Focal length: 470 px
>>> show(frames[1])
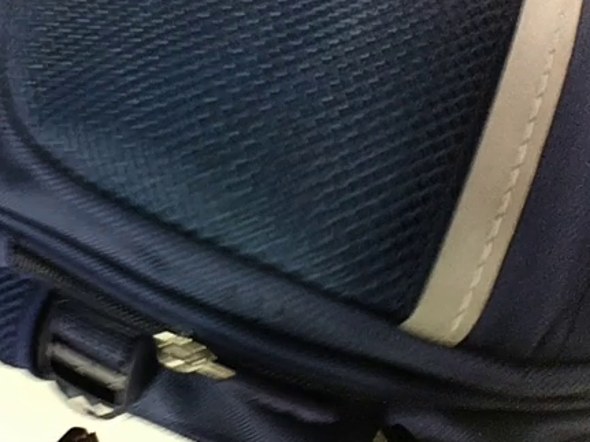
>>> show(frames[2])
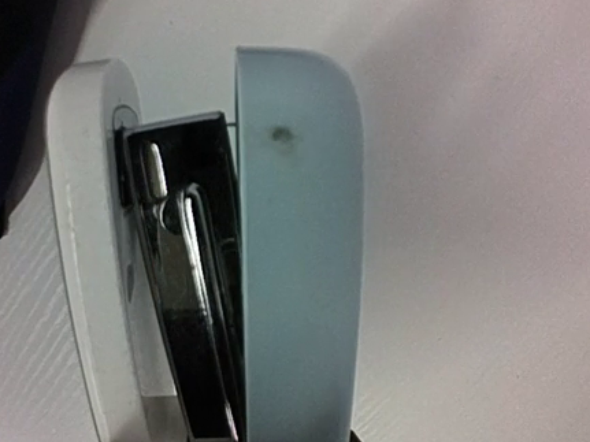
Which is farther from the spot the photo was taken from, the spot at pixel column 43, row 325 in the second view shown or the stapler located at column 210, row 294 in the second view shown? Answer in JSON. {"answer": "spot at pixel column 43, row 325 in the second view shown"}
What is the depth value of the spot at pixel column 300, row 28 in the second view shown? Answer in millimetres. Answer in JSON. {"answer_mm": 195}
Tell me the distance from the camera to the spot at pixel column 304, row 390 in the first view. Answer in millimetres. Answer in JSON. {"answer_mm": 107}
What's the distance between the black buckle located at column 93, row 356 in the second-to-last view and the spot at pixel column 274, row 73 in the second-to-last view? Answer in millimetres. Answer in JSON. {"answer_mm": 94}
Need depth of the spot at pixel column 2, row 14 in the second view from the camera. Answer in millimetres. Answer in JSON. {"answer_mm": 159}
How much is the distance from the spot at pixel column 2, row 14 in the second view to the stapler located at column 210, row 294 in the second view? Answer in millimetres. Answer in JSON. {"answer_mm": 170}
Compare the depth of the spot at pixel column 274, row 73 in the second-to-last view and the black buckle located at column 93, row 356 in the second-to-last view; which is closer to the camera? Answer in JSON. {"answer": "spot at pixel column 274, row 73 in the second-to-last view"}
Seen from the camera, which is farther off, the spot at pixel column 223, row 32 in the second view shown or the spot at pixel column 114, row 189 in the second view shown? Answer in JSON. {"answer": "spot at pixel column 223, row 32 in the second view shown"}
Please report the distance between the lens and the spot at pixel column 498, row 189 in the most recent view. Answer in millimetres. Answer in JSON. {"answer_mm": 189}
